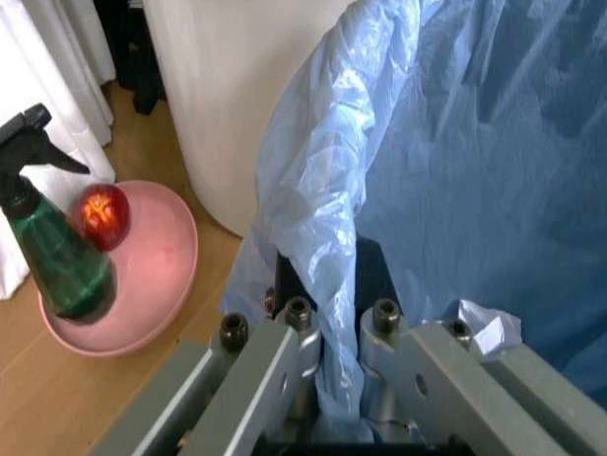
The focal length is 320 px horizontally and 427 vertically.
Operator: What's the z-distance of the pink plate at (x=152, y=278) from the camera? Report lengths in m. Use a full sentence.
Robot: The range from the camera to the pink plate at (x=152, y=278) is 0.450 metres.
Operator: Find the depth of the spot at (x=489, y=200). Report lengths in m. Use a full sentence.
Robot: Relative to the camera, the spot at (x=489, y=200) sits at a depth of 0.216 metres.
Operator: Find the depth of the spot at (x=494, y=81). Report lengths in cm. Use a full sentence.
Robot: In this image, the depth of the spot at (x=494, y=81) is roughly 18.4 centimetres.
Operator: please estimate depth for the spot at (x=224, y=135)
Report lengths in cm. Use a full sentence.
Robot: The z-distance from the camera to the spot at (x=224, y=135) is 37.1 centimetres.
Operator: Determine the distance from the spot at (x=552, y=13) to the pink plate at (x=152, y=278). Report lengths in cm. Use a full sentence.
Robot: As the crow flies, the spot at (x=552, y=13) to the pink plate at (x=152, y=278) is 47.0 centimetres.
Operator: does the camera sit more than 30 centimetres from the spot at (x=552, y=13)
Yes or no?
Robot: No.
